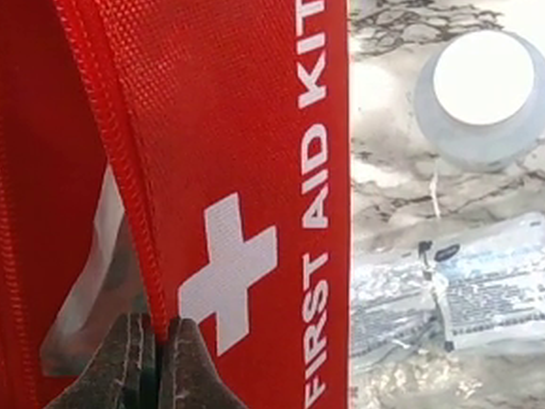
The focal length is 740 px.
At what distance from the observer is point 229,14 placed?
0.139 metres

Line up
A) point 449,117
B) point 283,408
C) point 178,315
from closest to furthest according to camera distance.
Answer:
point 178,315 < point 283,408 < point 449,117

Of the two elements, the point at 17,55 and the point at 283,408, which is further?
the point at 283,408

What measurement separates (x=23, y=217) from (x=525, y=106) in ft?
0.528

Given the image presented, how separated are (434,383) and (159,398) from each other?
0.823ft

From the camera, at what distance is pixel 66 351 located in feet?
0.478

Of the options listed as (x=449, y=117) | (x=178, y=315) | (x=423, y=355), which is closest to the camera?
(x=178, y=315)

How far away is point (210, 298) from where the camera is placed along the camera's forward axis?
149 millimetres

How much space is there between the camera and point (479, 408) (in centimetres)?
32.3

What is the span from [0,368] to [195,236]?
4.7 centimetres

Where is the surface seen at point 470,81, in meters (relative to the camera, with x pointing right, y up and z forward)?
(0.059, 0.037, 0.234)

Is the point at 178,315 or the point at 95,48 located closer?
the point at 95,48

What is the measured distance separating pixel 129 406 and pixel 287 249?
0.080m

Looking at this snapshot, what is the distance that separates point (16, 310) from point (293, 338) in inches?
2.74

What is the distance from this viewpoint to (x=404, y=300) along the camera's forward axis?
323 millimetres

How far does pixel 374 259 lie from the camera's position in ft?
1.094

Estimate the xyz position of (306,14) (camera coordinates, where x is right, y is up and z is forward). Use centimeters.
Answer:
(0.7, 4.0, 15.9)

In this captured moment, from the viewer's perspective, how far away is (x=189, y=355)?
0.380ft

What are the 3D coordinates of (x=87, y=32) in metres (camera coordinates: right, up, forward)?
(-0.028, 0.026, 0.112)

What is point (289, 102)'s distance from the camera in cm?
15.9

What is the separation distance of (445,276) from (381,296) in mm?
29

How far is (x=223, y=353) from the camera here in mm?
157
